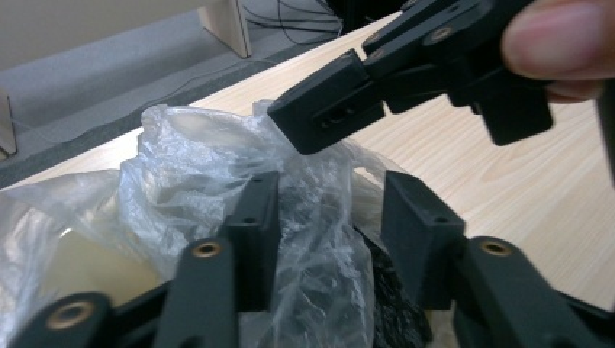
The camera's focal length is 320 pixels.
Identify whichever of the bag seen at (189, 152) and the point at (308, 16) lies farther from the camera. The point at (308, 16).
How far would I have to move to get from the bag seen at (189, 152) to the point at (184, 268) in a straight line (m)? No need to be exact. 0.08 m.
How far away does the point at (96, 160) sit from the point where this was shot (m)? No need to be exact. 0.39 m.
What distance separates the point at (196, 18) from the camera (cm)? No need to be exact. 217 cm.
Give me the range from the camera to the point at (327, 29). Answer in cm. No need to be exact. 189 cm.
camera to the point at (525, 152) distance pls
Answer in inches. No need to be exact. 14 in.
